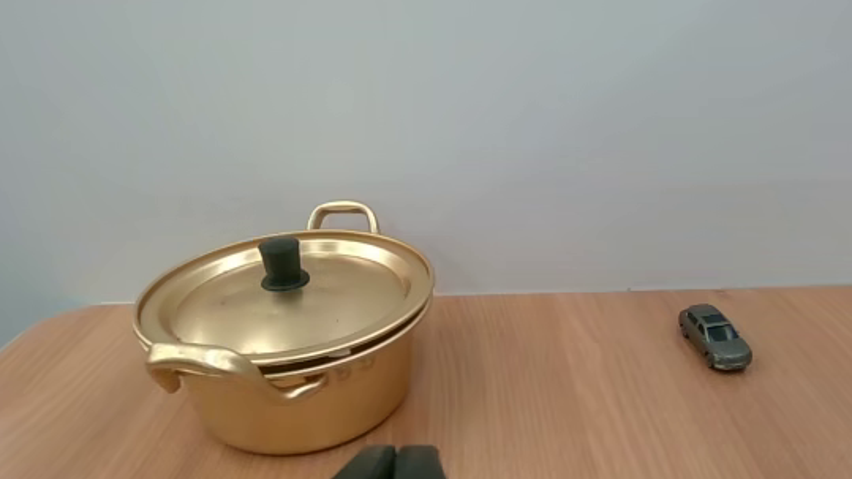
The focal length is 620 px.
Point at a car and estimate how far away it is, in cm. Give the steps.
Pixel: (705, 326)
Endpoints: (700, 351), (730, 325)
Apparent span = √((730 - 700)² + (351 - 325)²) = 40 px
Physical span ≈ 2.8 cm
Depth = focal length · physical span / apparent span = 620 · 2.8 / 40 = 43.4 cm
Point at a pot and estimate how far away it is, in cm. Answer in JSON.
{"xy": [285, 332], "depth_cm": 31.3}
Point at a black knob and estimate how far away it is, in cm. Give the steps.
Pixel: (282, 253)
Endpoints: (283, 236), (285, 290)
Apparent span = √((285 - 283)² + (290 - 236)²) = 54 px
Physical span ≈ 3.1 cm
Depth = focal length · physical span / apparent span = 620 · 3.1 / 54 = 35.6 cm
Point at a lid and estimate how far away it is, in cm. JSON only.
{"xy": [316, 293], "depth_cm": 34.8}
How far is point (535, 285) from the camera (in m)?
0.505
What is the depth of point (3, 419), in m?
0.381
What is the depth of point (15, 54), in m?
0.418
